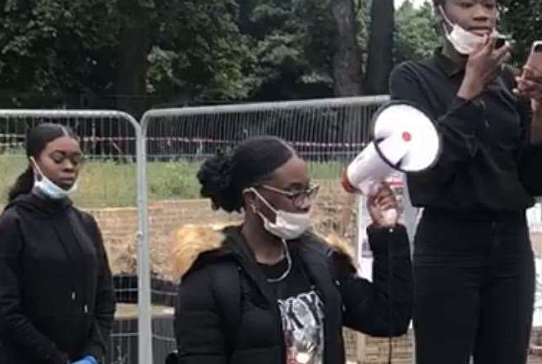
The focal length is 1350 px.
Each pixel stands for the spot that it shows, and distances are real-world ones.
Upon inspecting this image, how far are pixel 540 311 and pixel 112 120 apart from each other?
419cm

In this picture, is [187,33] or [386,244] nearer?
[386,244]

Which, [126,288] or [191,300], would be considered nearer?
[191,300]

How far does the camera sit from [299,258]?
4027 mm

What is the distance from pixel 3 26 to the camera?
1287 inches

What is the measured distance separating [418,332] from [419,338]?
0.02 metres

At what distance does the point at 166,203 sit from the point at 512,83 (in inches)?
208

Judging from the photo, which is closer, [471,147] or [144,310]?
[471,147]

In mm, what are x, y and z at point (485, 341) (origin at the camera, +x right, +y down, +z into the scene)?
(653, 486, 4123)

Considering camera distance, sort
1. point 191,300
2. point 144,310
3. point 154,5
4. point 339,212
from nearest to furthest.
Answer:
point 191,300, point 339,212, point 144,310, point 154,5

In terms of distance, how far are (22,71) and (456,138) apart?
100.0 feet

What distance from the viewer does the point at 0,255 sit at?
599 cm

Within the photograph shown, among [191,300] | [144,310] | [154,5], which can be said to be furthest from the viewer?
[154,5]

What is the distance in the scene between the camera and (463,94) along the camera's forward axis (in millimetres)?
3889

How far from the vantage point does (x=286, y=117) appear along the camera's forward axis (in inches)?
316

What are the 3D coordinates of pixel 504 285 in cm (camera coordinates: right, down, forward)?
(70, 31, 408)

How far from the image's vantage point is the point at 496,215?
405cm

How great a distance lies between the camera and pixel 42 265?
6031mm

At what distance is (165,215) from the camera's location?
928 cm

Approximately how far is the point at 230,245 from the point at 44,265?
234 centimetres

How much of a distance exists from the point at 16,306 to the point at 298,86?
4095 cm

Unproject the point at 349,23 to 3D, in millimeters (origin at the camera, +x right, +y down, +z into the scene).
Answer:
(2006, -4043, 34513)

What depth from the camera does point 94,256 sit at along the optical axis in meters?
6.24
